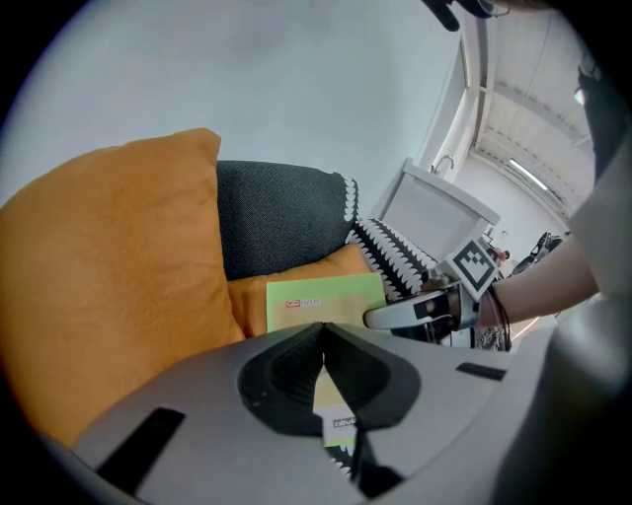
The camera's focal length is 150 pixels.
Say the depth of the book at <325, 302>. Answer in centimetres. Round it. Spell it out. nineteen centimetres
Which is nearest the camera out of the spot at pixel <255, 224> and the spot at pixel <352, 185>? the spot at pixel <255, 224>
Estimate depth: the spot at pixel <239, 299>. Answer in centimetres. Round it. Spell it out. twenty-one centimetres
